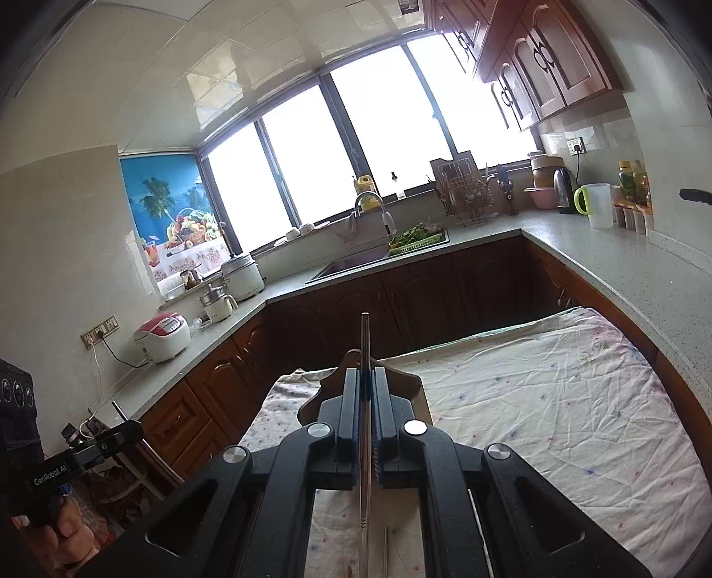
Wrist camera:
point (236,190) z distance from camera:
212.2cm
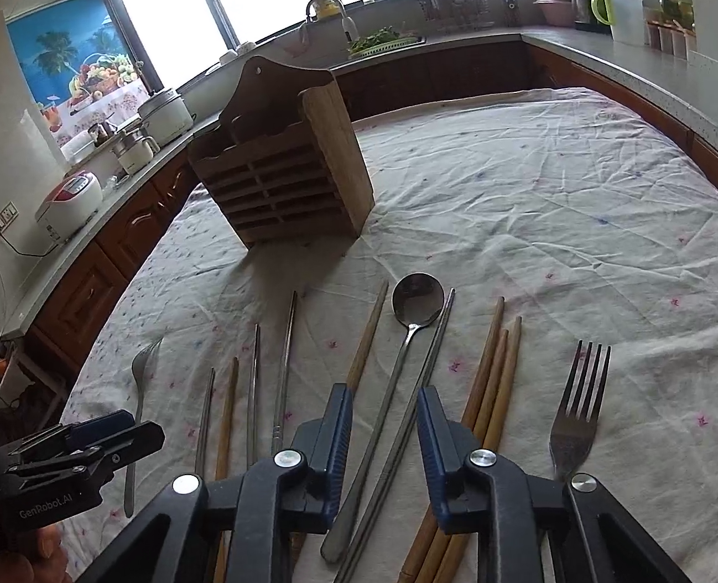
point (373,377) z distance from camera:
19.9cm
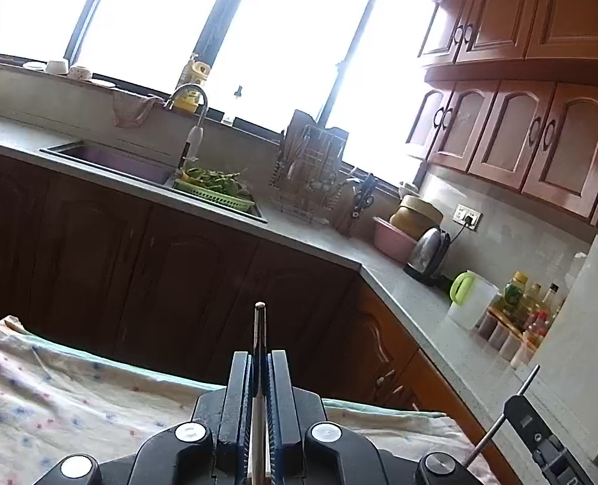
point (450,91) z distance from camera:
151.4cm
